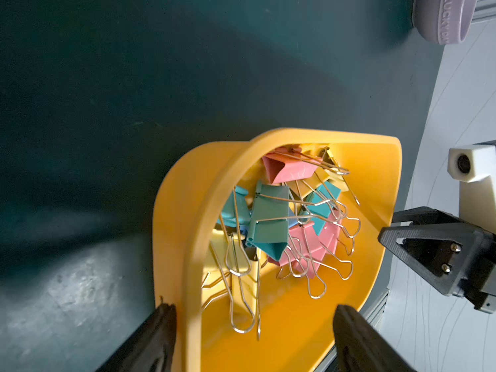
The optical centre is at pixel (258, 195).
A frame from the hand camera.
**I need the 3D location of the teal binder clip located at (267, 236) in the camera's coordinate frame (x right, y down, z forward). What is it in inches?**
(0.3, 1.1, 6.0)

